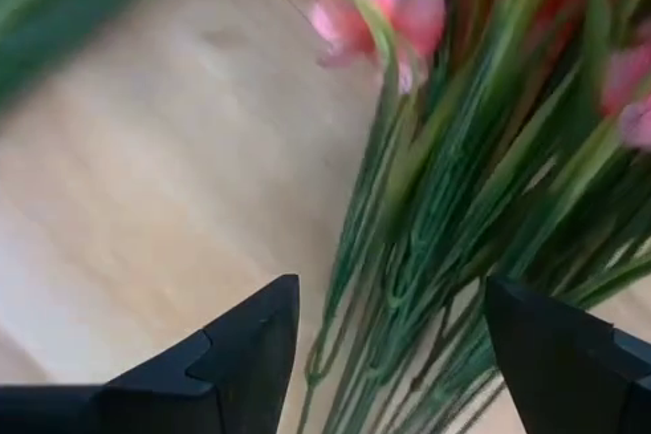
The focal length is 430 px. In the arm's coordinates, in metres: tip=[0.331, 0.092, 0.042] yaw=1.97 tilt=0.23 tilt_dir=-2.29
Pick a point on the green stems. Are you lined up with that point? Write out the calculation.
Green stems: at (451, 275)
Spot straight below the gripper: (405, 263)
Error right in the picture ≈ 0.016 m
Error up in the picture ≈ -0.004 m
Picture right, in the arm's axes = (cos(yaw), sin(yaw)) = (cos(1.97), sin(1.97)) = (-0.389, 0.921)
Picture up, in the arm's axes = (-sin(yaw), cos(yaw)) = (-0.921, -0.389)
Move = error right × picture right + error up × picture up = 0.016 × (-0.389, 0.921) + (-0.004) × (-0.921, -0.389) = (-0.003, 0.016) m
Goal = tip + move = (0.331, 0.092) + (-0.003, 0.016) = (0.328, 0.108) m
Distance to move = √((-0.003)² + 0.016²) = 0.016 m
Lined up (within 0.02 m)? 0.016 < 0.02, so yes
